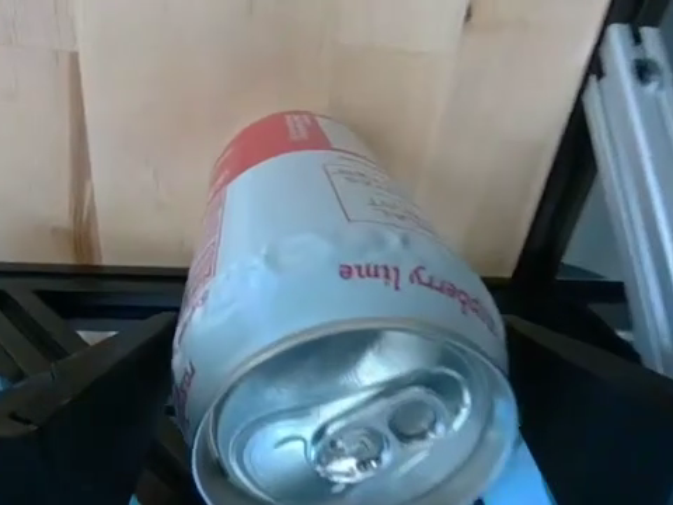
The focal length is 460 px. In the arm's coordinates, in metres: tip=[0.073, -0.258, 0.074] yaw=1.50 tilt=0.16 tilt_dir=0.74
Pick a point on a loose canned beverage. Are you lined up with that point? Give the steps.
Loose canned beverage: at (335, 323)
Spot straight below the gripper: (339, 335)
Gap right in the image ≈ -0.008 m
Gap up in the image ≈ 0.027 m
Image right, in the arm's axes = (cos(yaw), sin(yaw)) = (cos(1.50), sin(1.50)) = (0.071, 0.997)
Image up, in the arm's axes = (-sin(yaw), cos(yaw)) = (-0.997, 0.071)
Move = gap right × image right + gap up × image up = -0.008 × (0.071, 0.997) + 0.027 × (-0.997, 0.071) = (-0.027, -0.006) m
Target = tip + move = (0.073, -0.258) + (-0.027, -0.006) = (0.046, -0.264) m
Distance to move = √((-0.027)² + (-0.006)²) = 0.028 m
Lined up (within 0.02 m)? 0.028 ≥ 0.02, so no
